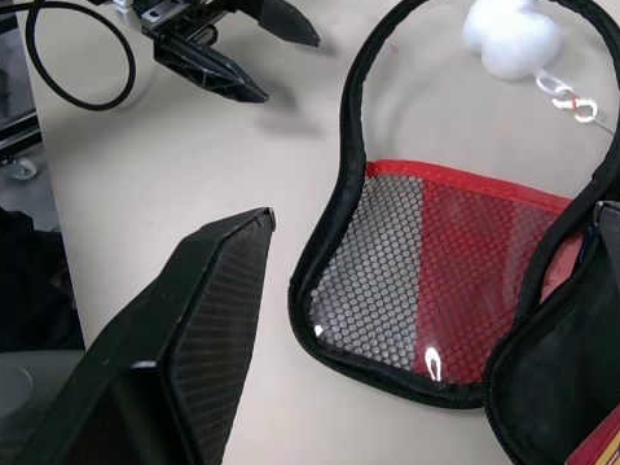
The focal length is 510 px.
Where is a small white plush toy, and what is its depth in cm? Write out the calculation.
Location: (515, 40)
Opposite edges: (481, 61), (534, 11)
Span in pixels = sqrt((534 - 481)**2 + (61 - 11)**2) = 73 px
Actual span ~ 4.7 cm
Distance = focal length * actual span / span in pixels = 510 * 4.7 / 73 = 32.8 cm
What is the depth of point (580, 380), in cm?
22.1
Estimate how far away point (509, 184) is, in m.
0.285
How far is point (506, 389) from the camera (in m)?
0.219
